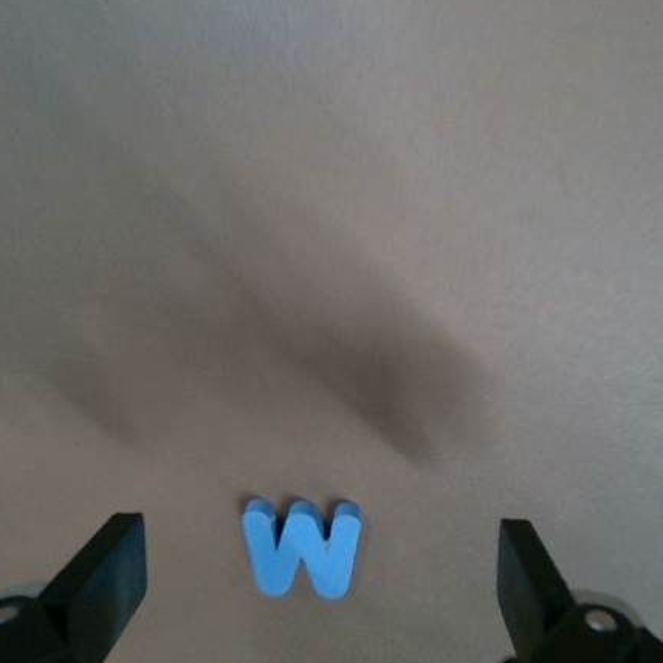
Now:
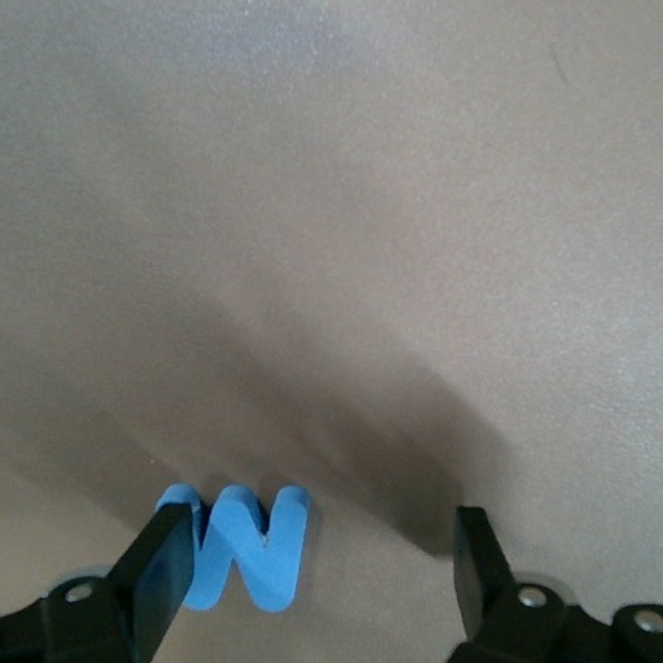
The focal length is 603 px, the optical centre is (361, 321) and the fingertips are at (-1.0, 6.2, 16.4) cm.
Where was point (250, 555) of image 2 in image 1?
[314, 555]
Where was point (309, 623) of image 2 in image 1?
[362, 608]
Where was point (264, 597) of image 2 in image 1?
[324, 587]
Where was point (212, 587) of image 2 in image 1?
[285, 578]
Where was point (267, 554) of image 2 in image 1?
[328, 554]
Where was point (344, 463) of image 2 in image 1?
[392, 478]
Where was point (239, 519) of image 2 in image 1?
[306, 527]
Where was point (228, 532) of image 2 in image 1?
[298, 537]
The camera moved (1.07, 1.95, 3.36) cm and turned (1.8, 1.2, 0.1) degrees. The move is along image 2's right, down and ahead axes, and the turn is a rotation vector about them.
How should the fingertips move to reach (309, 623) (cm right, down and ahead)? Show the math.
In image 1: (362, 608)
Lens distortion: small
Without the rotation = (362, 608) rotated by (-1.8, -1.2, -0.1) degrees = (350, 632)
Disparity in x = 350 − 309 = 41 px
Pixels from centre = 350 − 361 = -11 px
Depth = (focal length × move right − pixels from centre × move ahead) / disparity = (603 × 1.07 − (-11) × 3.36) / 41 = (645.21 − (-36.96)) / 41 = 682.17 / 41 = 16.6 cm
Right of the camera = (x − centre x) × depth / focal length = (309 − 361) × 16.6 / 603 = -1.4 cm
Down from the camera = (y − centre y) × depth / focal length = (623 − 321) × 16.6 / 603 = 8.3 cm
Offset = (right, down, depth) − fingertips = (-1.4, 8.3, 16.6) − (-1.0, 6.2, 16.4) = (-0.4, 2.1, 0.2) cm
Would closing now pinch that exact spot? no
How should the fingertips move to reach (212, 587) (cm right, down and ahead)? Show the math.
In image 1: (285, 578)
Lens distortion: small
Without the rotation = (285, 578) rotated by (-1.8, -1.2, -0.1) degrees = (271, 602)
Disparity in x = 271 − 212 = 59 px
Pixels from centre = 271 − 361 = -90 px
Depth = (focal length × move right − pixels from centre × move ahead) / disparity = (603 × 1.07 − (-90) × 3.36) / 59 = (645.21 − (-302.4)) / 59 = 947.61 / 59 = 16.1 cm
Right of the camera = (x − centre x) × depth / focal length = (212 − 361) × 16.1 / 603 = -4.0 cm
Down from the camera = (y − centre y) × depth / focal length = (587 − 321) × 16.1 / 603 = 7.1 cm
Offset = (right, down, depth) − fingertips = (-4.0, 7.1, 16.1) − (-1.0, 6.2, 16.4) = (-3.0, 0.9, -0.3) cm
Would closing now pinch that exact spot? maybe
